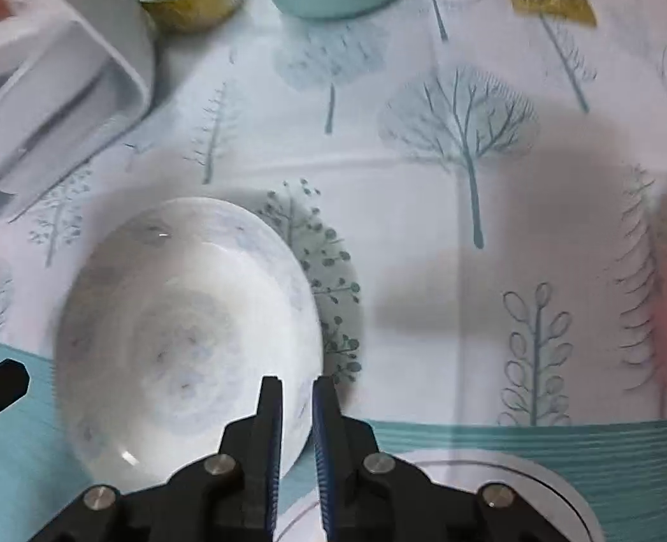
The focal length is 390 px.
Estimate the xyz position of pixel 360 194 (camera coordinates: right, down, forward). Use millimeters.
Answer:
(15, -42, 213)

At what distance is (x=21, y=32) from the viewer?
15.9 centimetres

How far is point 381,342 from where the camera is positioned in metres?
0.187

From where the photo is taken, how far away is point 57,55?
0.179 meters

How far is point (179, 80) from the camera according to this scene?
282 millimetres

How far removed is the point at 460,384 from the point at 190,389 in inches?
5.70

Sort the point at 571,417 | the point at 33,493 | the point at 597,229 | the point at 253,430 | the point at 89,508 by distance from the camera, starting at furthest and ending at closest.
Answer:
the point at 33,493 → the point at 597,229 → the point at 571,417 → the point at 253,430 → the point at 89,508

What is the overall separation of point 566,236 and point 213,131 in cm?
23.3

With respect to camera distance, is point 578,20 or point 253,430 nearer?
point 253,430

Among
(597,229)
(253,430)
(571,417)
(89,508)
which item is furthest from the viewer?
(597,229)

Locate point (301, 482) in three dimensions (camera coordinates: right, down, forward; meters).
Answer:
(-0.014, 0.106, 0.175)

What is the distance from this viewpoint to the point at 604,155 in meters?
0.185

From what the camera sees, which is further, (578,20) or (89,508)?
(578,20)

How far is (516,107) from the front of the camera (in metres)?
0.206

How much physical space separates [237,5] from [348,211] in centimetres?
25.3

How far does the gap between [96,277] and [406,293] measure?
0.187 m

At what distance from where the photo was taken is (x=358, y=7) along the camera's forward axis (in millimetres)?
247

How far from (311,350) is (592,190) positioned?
0.178 meters

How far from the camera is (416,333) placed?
0.185 meters

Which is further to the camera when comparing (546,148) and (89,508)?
(546,148)

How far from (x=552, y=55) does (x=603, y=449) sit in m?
0.245

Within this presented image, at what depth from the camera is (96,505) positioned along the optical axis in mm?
55

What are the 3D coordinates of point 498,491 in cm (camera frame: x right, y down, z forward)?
(3.6, 4.6, 6.8)
